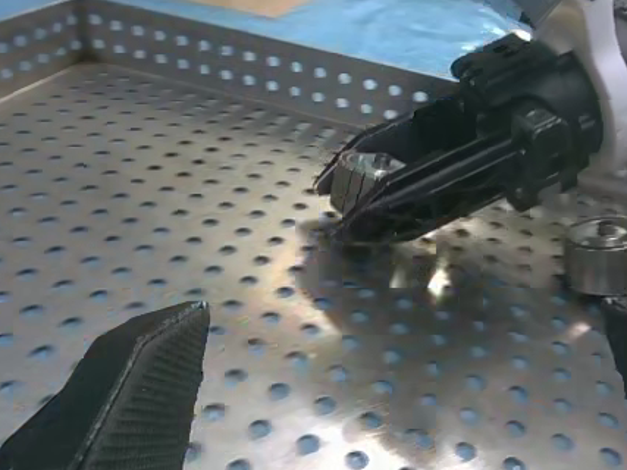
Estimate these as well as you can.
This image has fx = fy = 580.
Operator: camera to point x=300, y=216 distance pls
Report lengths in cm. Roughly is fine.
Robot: I'd estimate 26 cm.
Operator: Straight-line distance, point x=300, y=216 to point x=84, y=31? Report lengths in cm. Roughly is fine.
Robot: About 21 cm, straight-line.
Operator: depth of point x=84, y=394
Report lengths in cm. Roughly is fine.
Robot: It's 7 cm away.
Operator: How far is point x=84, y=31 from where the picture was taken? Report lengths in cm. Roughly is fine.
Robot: Its depth is about 37 cm.
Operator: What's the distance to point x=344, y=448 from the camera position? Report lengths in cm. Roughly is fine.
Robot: About 16 cm from the camera.
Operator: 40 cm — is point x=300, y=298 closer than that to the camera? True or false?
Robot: true
